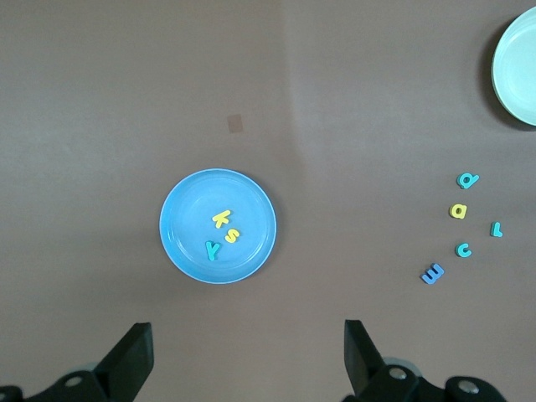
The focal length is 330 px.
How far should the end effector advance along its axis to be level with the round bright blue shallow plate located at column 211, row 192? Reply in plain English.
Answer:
Looking down the gripper's axis, the fingertips are behind the round bright blue shallow plate located at column 211, row 192 by 0.40 m.
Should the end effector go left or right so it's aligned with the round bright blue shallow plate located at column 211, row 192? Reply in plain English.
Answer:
From the hand's current position, the round bright blue shallow plate located at column 211, row 192 is to the left.
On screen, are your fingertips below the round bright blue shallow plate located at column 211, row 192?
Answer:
Yes.
